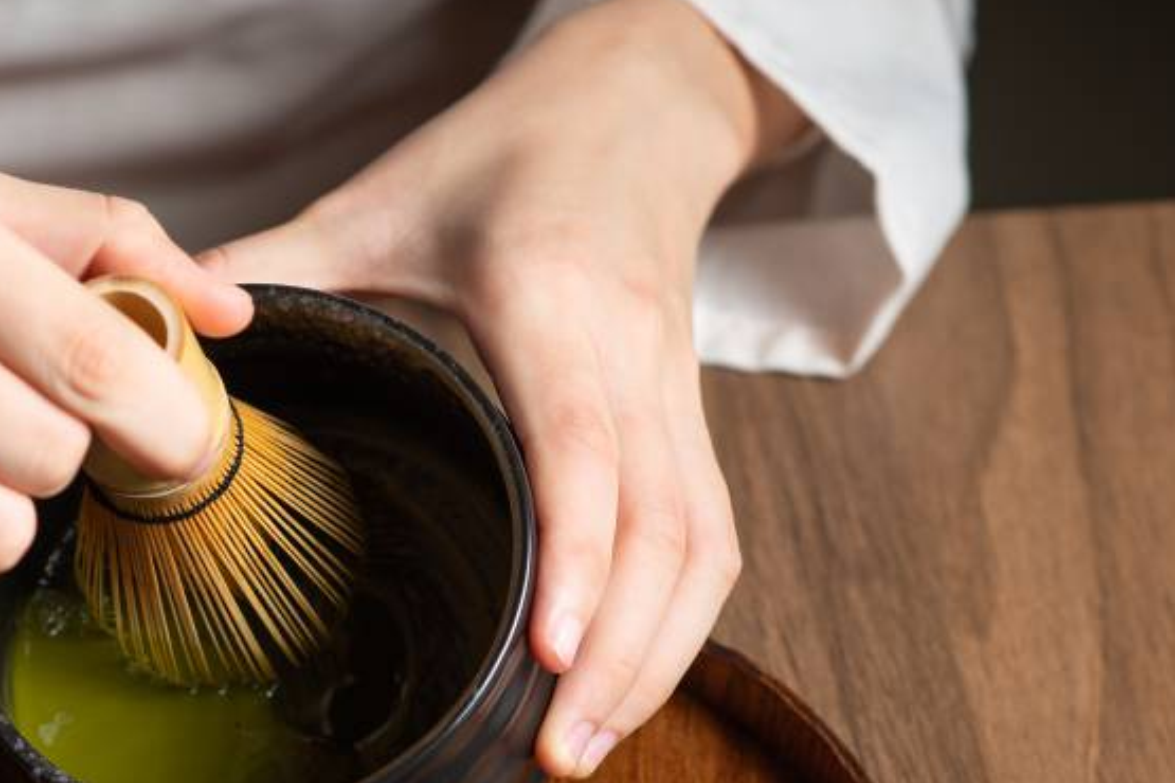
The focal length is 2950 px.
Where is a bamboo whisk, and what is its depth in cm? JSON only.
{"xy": [217, 532], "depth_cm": 60.5}
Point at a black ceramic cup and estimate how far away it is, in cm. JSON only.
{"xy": [396, 616], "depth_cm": 63.7}
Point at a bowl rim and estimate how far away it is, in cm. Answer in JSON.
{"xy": [413, 750], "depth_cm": 55.5}
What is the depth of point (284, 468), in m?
0.615
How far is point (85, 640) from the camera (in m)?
0.636
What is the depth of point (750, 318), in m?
0.774
